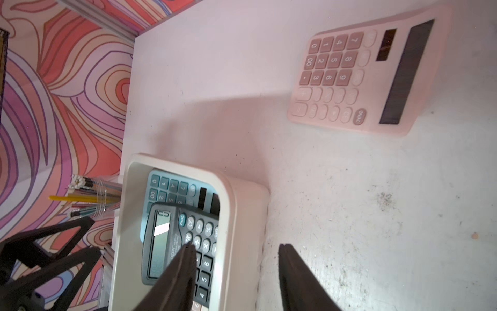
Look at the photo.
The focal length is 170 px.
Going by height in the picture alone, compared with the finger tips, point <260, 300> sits lower.
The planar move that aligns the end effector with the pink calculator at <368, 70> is 15 centimeters right and 8 centimeters up.
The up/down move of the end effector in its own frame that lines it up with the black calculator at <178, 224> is 11 centimeters down.
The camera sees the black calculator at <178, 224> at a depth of 25 centimeters.
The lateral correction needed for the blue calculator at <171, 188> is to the left.
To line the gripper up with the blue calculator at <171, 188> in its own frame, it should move 11 centimeters left and 8 centimeters down.
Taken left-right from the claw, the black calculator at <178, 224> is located 9 centimeters left.
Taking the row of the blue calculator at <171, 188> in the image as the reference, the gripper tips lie below it.
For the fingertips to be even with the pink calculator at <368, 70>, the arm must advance 16 centimeters.
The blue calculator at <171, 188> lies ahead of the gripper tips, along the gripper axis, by 17 centimeters.
